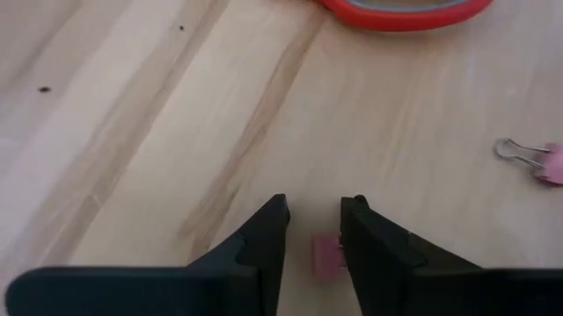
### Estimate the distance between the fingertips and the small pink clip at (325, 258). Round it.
Distance from the claw tips to the small pink clip at (325, 258) is estimated at 3 cm.

